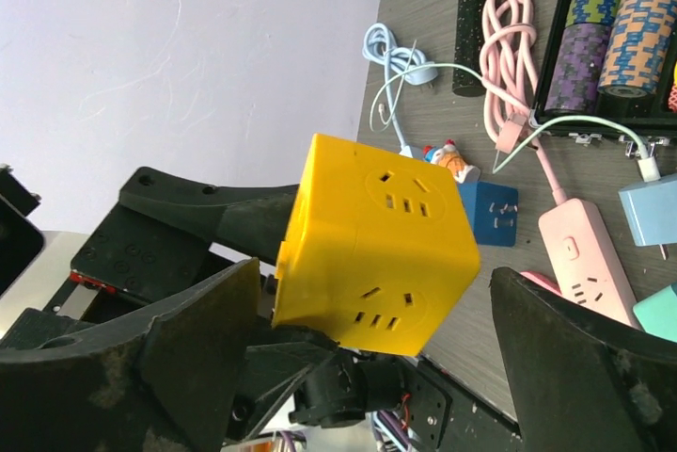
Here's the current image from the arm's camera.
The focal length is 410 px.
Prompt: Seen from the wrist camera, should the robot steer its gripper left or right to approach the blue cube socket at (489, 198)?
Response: Right

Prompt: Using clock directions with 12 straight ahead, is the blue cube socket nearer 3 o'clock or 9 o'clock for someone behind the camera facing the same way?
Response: 3 o'clock

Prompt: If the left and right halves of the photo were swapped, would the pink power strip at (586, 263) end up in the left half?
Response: Yes

